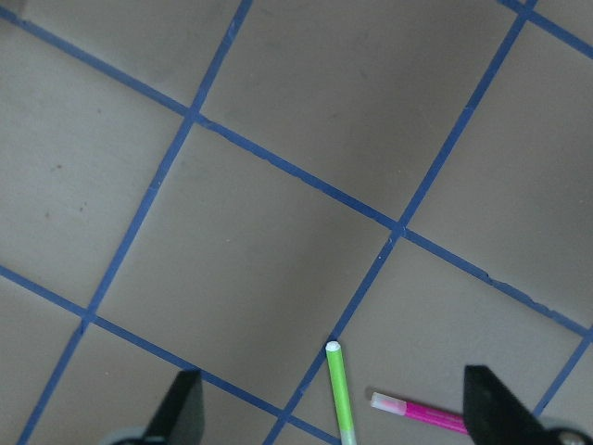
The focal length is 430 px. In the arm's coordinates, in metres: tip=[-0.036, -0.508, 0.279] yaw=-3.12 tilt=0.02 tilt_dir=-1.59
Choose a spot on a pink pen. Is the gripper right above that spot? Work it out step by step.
Pink pen: pixel (443, 419)
Where the gripper would land: (310, 252)
Error right in the image: about 0.139 m
Error up in the image: about -0.184 m
Image right, in the arm's axes = (cos(yaw), sin(yaw)) = (cos(-3.12), sin(-3.12)) = (-1.000, -0.022)
Image up, in the arm's axes = (-sin(yaw), cos(yaw)) = (0.022, -1.000)
Move = error right * image right + error up * image up = 0.139 * (-1.000, -0.022) + (-0.184) * (0.022, -1.000) = (-0.143, 0.181) m
Goal = tip + move = (-0.036, -0.508) + (-0.143, 0.181) = (-0.179, -0.327) m
Distance to move = sqrt((-0.143)^2 + 0.181^2) = 0.231 m
Lined up (within 0.02 m)? 0.231 >= 0.02, so no
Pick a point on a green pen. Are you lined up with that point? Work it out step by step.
Green pen: pixel (332, 348)
Where the gripper would land: (310, 252)
Error right in the image: about 0.020 m
Error up in the image: about -0.099 m
Image right, in the arm's axes = (cos(yaw), sin(yaw)) = (cos(-3.12), sin(-3.12)) = (-1.000, -0.022)
Image up, in the arm's axes = (-sin(yaw), cos(yaw)) = (0.022, -1.000)
Move = error right * image right + error up * image up = 0.020 * (-1.000, -0.022) + (-0.099) * (0.022, -1.000) = (-0.022, 0.099) m
Goal = tip + move = (-0.036, -0.508) + (-0.022, 0.099) = (-0.058, -0.409) m
Distance to move = sqrt((-0.022)^2 + 0.099^2) = 0.101 m
Lined up (within 0.02 m)? 0.101 >= 0.02, so no
